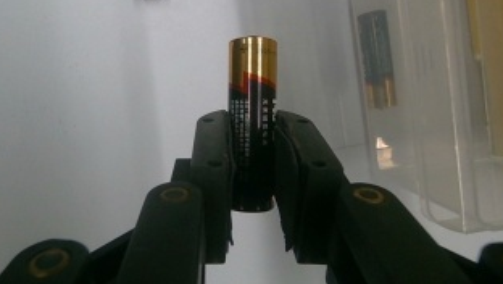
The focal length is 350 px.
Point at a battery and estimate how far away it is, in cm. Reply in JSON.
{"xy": [253, 47], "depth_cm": 9.8}
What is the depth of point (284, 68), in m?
0.209
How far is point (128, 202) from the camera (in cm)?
20.8
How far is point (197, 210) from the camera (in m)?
0.067
